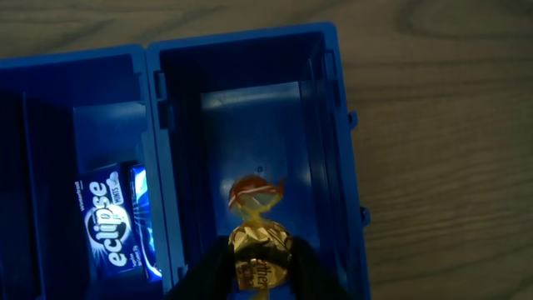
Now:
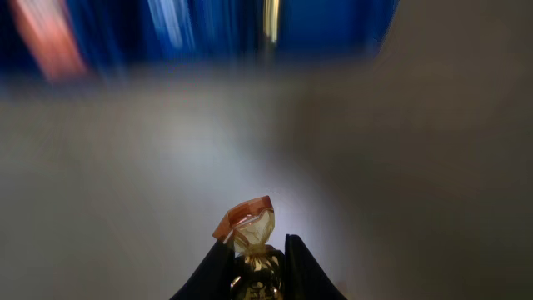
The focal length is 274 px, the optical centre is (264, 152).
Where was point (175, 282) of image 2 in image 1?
out of view
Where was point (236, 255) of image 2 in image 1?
on the gripper
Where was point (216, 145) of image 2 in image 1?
out of view
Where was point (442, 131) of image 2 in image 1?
out of view
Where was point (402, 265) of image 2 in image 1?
out of view
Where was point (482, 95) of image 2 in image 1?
[466, 288]
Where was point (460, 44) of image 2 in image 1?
[439, 235]
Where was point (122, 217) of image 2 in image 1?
out of view
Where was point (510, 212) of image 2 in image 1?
out of view
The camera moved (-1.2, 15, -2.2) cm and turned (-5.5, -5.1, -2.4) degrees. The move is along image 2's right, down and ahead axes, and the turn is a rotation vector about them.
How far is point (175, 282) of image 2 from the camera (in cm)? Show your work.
In image 1: out of view, so can't triangulate
Depth ≈ 26.5 cm
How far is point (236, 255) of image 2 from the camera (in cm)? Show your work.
In image 1: it moves with the camera, so can't triangulate
Depth ≈ 8.1 cm
